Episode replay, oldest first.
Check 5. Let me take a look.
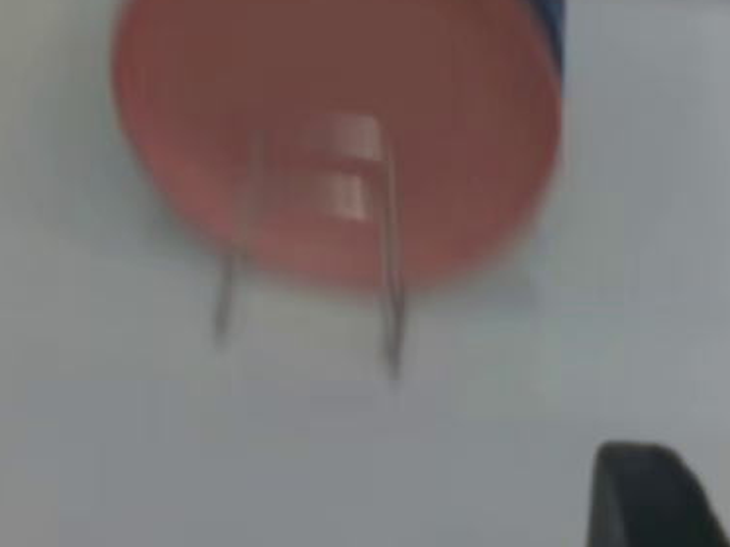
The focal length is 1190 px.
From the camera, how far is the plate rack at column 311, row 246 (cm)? Approximately 58.1 centimetres
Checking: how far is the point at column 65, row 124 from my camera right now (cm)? Approximately 65.0 centimetres
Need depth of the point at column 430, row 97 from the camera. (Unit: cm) Approximately 53.5 centimetres
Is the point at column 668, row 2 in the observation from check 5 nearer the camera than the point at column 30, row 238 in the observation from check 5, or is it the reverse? The point at column 30, row 238 in the observation from check 5
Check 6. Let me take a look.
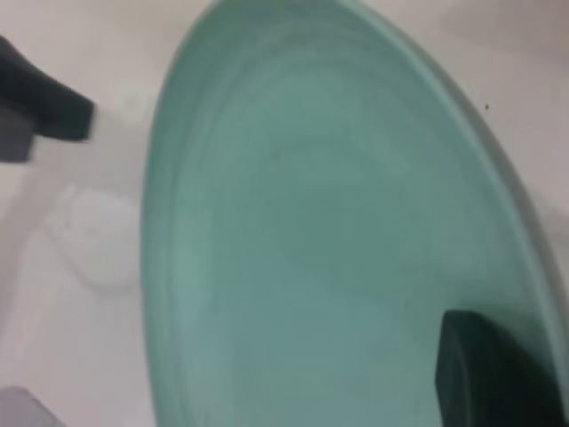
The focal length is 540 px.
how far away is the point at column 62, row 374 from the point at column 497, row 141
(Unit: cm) Approximately 35.9 centimetres
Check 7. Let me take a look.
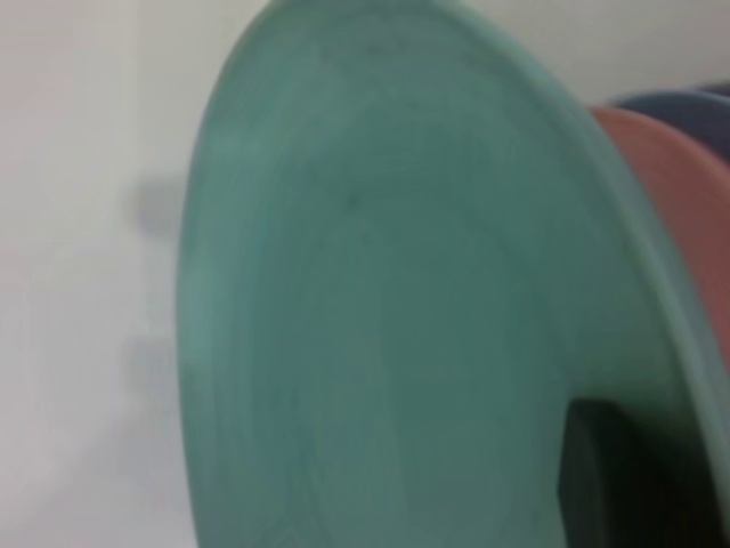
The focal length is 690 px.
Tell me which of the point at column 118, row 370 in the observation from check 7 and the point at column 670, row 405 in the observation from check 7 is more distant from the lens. The point at column 118, row 370 in the observation from check 7
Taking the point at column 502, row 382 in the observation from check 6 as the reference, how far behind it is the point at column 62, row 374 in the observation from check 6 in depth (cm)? Approximately 33.6 centimetres
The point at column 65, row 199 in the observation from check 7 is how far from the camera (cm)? Approximately 31.5 centimetres
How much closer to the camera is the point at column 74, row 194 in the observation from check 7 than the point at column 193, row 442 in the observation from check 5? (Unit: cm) 21.7 centimetres
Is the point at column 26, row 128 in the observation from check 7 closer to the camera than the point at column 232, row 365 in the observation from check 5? Yes
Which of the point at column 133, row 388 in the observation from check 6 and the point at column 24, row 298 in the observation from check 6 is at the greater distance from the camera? The point at column 24, row 298 in the observation from check 6
